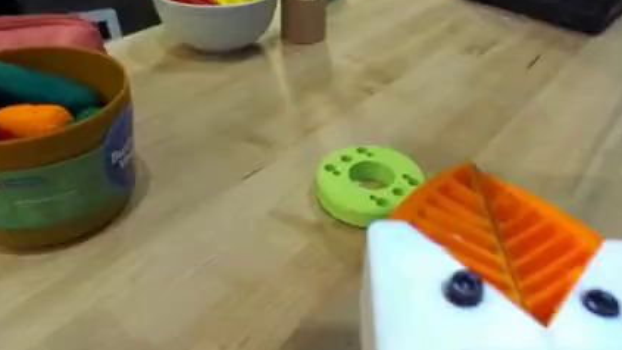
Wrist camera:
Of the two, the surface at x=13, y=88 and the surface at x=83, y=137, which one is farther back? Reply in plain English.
The farther one is the surface at x=13, y=88.

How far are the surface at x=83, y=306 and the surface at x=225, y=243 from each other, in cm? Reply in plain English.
I'd say 10 cm.

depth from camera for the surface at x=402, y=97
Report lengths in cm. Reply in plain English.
Estimated at 58 cm.

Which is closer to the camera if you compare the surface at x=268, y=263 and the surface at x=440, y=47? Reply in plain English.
Should be the surface at x=268, y=263.

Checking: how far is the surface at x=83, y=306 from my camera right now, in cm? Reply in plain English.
Roughly 36 cm from the viewpoint.

